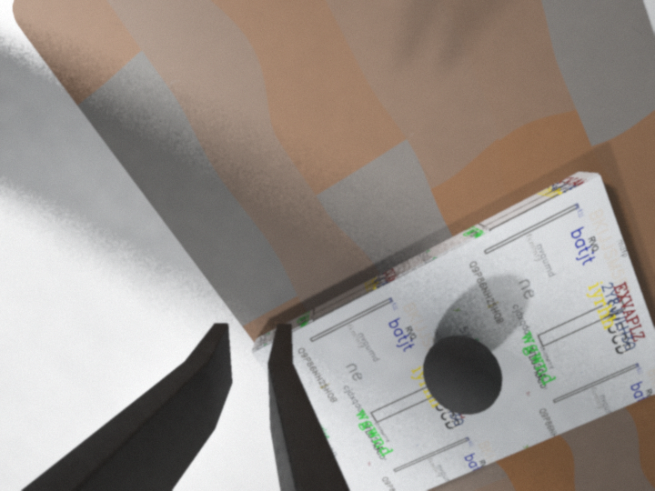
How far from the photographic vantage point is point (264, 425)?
240 mm

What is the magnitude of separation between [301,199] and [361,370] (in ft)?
0.35

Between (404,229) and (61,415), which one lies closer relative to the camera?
(404,229)

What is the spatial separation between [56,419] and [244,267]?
0.573ft

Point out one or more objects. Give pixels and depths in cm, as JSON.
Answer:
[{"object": "ball", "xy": [462, 375], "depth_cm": 17.0}, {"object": "book", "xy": [500, 295], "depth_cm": 19.7}]

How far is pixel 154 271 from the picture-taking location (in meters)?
0.21

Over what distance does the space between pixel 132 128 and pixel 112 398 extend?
177 mm

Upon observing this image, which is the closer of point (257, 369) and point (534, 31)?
point (534, 31)

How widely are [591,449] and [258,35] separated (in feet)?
1.11

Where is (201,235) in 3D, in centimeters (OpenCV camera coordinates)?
(-7.4, -0.6, 20.4)

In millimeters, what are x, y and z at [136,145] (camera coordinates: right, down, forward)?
(-105, -55, 191)

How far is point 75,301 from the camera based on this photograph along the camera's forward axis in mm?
216

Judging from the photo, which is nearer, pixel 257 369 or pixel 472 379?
pixel 472 379

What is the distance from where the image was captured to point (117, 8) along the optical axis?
0.571 feet

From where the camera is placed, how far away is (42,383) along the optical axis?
0.23 metres

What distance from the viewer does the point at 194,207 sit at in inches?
7.87

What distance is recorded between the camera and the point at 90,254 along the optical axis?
20.8 cm

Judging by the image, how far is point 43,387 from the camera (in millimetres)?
232
